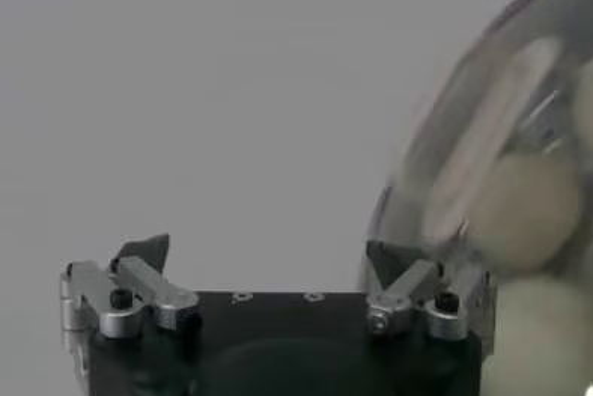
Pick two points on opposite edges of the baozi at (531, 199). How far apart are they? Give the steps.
Actual size ≈ 7.7 cm
Edge pixels: (502, 270), (549, 156)
Apparent size = √((549 − 502)² + (270 − 156)²) = 123 px
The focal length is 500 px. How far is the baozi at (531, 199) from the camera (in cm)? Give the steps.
Distance = focal length × actual size / apparent size = 500 × 7.7 / 123 = 31.3 cm
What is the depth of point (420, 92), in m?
0.548
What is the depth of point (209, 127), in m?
0.529
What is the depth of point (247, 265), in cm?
53.7
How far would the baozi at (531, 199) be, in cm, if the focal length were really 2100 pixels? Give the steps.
Distance = focal length × actual size / apparent size = 2100 × 7.7 / 123 = 131.5 cm
